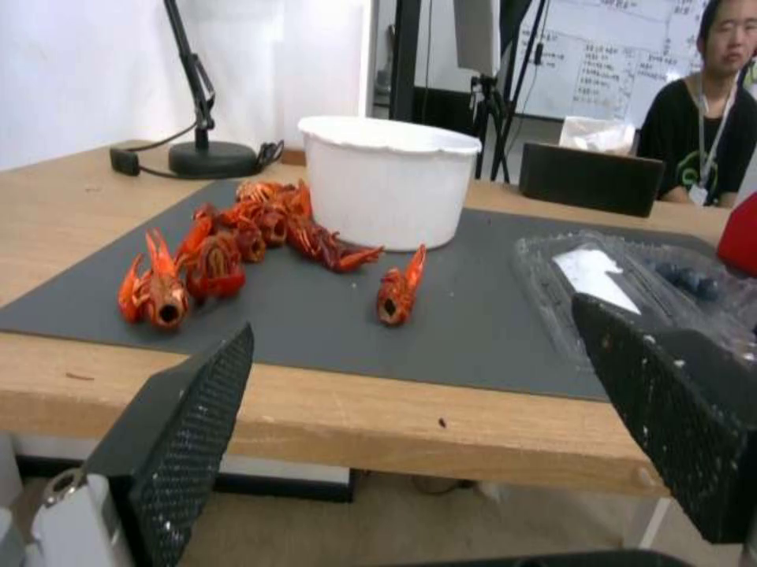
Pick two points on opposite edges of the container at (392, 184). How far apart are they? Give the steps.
Actual span: about 18.0 cm
Edges: (308, 172), (465, 196)
Apparent span = sqrt((465 - 308)^2 + (196 - 172)^2) = 159 px
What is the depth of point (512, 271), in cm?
42.0
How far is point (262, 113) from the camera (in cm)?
79.2
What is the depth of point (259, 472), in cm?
111.7
